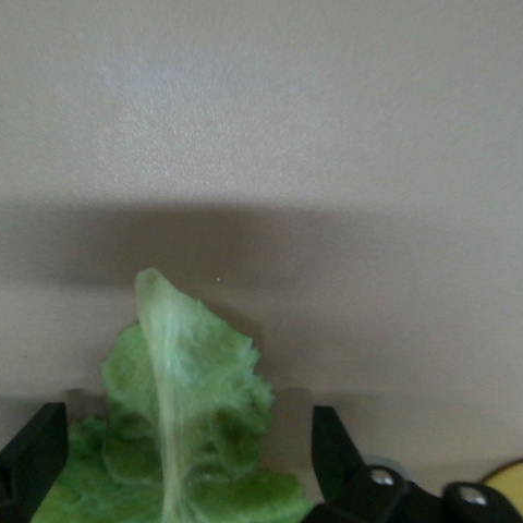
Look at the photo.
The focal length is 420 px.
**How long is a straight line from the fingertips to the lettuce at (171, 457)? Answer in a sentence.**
The lettuce at (171, 457) is located 27 millimetres from the end effector's fingertips.

